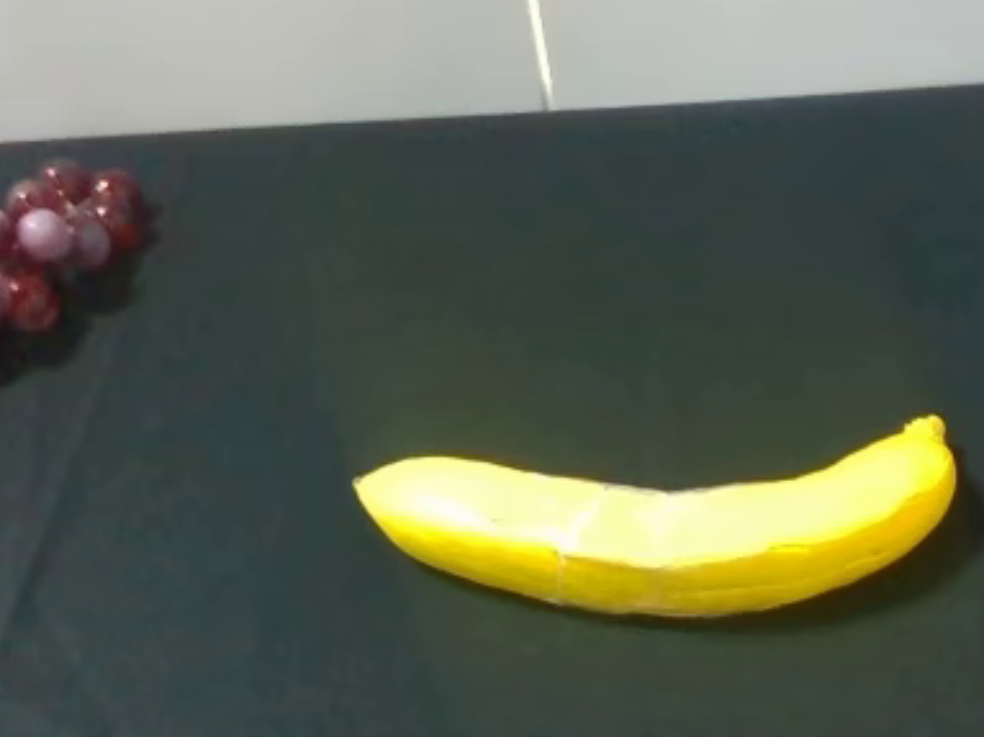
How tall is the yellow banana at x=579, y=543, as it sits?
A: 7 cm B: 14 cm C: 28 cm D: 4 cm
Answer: D
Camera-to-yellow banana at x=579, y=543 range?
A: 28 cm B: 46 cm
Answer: B
